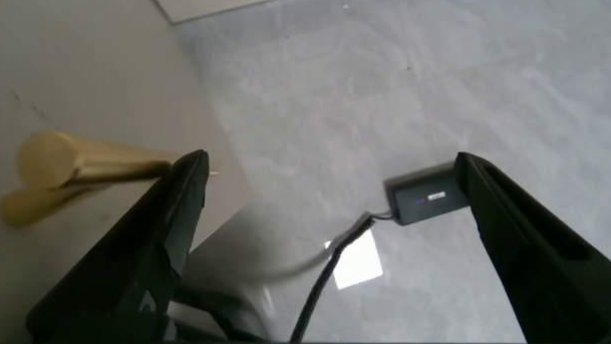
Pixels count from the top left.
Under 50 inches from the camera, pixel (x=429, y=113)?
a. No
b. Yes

b

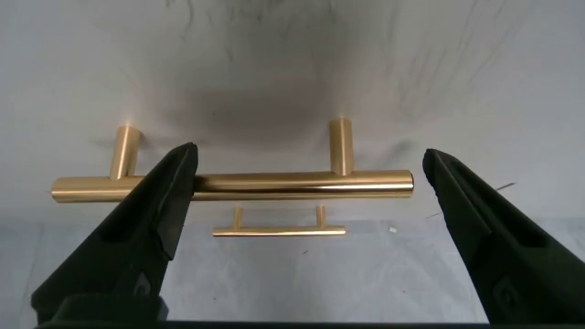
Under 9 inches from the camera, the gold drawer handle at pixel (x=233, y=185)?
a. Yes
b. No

a

